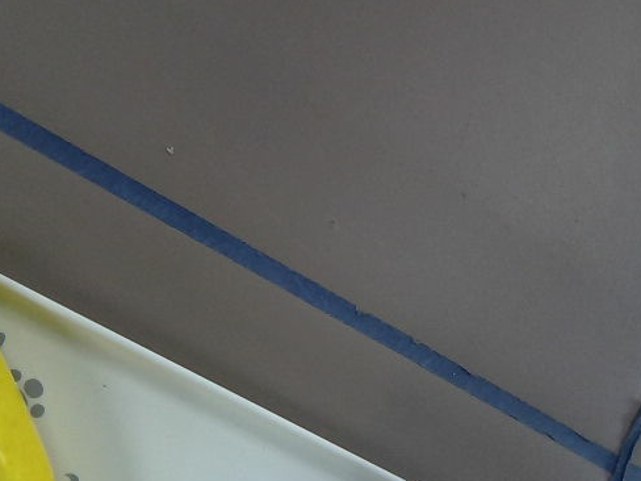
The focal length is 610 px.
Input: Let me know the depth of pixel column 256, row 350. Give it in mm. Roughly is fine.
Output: ~263 mm.
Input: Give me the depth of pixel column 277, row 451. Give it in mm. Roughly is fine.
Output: ~257 mm.
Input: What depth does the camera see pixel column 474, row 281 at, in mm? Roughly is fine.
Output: ~302 mm.
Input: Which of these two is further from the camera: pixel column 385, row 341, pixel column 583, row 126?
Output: Pixel column 583, row 126.
